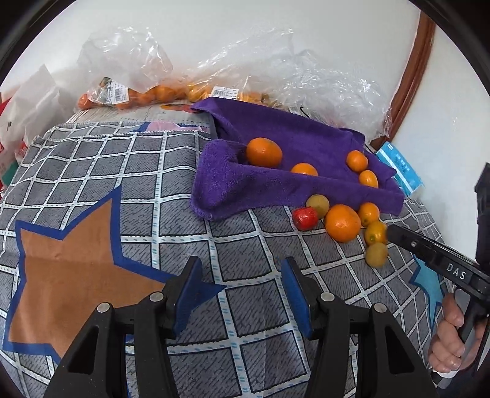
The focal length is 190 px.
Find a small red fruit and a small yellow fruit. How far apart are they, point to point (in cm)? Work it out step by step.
Small red fruit: pixel (305, 217), depth ≈ 15.9 cm
Small yellow fruit: pixel (376, 253), depth ≈ 15.2 cm
Offset across the image ≈ 9.0 cm
Depth offset = 15.9 - 15.2 = 0.7 cm
Total distance = √(offset across the image² + depth offset²) = √(9.0² + 0.7²) = 9.0 cm
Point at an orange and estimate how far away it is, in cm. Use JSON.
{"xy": [342, 221], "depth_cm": 16.0}
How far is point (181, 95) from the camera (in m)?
0.33
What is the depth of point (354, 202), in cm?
20.4
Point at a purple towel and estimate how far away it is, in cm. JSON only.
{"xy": [228, 187], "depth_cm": 14.3}
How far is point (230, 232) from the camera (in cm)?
14.7
